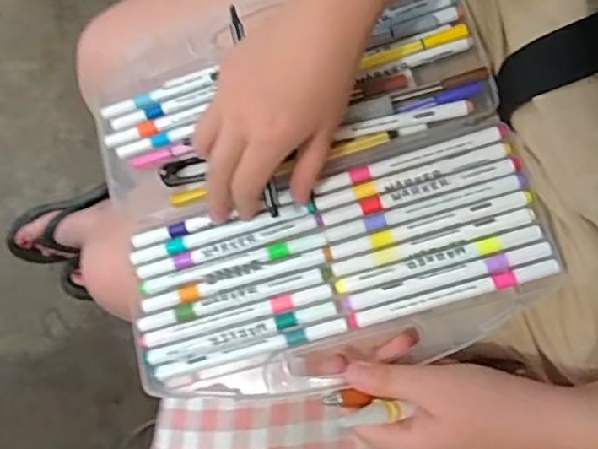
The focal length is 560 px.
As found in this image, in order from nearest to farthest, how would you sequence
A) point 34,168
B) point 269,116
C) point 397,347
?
1. point 269,116
2. point 397,347
3. point 34,168

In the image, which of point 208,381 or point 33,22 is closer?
point 208,381

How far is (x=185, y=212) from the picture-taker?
400 mm

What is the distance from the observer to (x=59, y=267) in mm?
921

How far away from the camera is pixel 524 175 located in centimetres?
36.2

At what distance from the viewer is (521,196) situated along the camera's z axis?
0.361 m

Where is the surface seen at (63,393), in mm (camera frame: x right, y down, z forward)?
(-353, 251, 879)

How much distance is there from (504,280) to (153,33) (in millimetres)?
309

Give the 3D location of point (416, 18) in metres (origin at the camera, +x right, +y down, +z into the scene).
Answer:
(0.082, -0.145, 0.383)

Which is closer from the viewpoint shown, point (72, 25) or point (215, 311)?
point (215, 311)

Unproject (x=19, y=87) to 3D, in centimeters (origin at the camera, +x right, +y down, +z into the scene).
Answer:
(-48.8, -24.1, 97.5)

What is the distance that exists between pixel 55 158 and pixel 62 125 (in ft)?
0.190

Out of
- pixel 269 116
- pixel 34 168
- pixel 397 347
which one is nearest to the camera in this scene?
pixel 269 116

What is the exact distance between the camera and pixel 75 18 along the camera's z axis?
3.312 ft

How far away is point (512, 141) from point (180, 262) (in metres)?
0.238

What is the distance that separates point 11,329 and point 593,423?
85.1cm

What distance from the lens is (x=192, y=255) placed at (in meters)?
0.395

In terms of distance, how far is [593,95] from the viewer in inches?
12.25

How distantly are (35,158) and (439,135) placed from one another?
2.619 feet

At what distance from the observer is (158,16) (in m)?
0.433

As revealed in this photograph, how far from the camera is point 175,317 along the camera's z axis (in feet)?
1.274

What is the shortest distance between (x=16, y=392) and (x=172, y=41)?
66.5 cm

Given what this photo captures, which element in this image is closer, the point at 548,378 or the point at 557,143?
the point at 557,143
